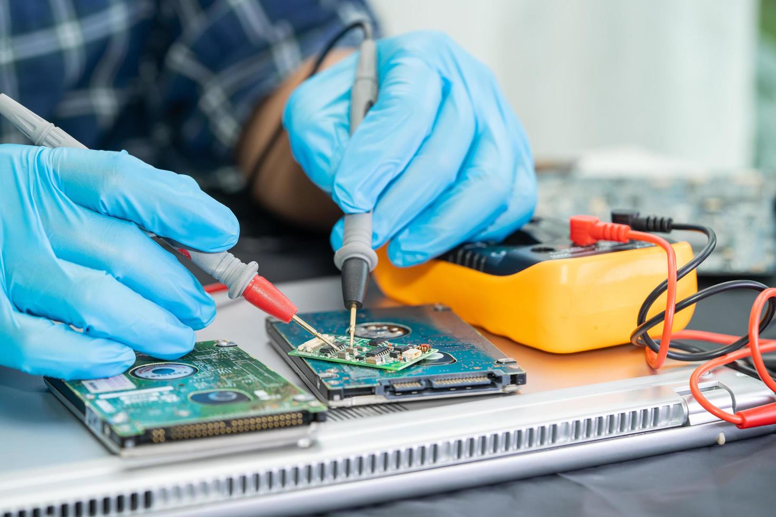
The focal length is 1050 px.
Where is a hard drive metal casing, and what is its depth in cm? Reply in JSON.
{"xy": [408, 384], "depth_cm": 34.5}
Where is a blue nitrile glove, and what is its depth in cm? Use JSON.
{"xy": [418, 148], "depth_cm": 46.7}
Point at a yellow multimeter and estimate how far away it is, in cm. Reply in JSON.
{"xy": [544, 287], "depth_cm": 39.3}
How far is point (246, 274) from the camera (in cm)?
38.1
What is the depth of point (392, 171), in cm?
44.9
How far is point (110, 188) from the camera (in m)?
0.37
